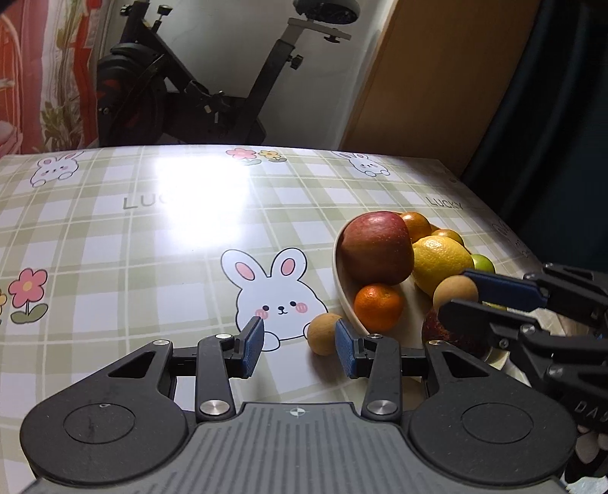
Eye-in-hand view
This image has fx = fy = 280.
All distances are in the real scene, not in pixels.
Operator: Quick check: how far is the point at (362, 257) from the point at (163, 320)?
Robot: 15.2 cm
Operator: How much greater is the camera distance to the point at (525, 208) than to the point at (163, 320)?
Robot: 29.8 cm
Operator: Ranking the point at (235, 131) and the point at (362, 257) by distance from the camera, which comes out farther?
Robot: the point at (235, 131)
Operator: Less than 63 cm from the camera: is that where the point at (241, 201) is? Write 1 for yes and 0 for no.
Robot: 1
Operator: Which is the closer of the two, the point at (172, 83) or the point at (486, 266)?
Robot: the point at (486, 266)
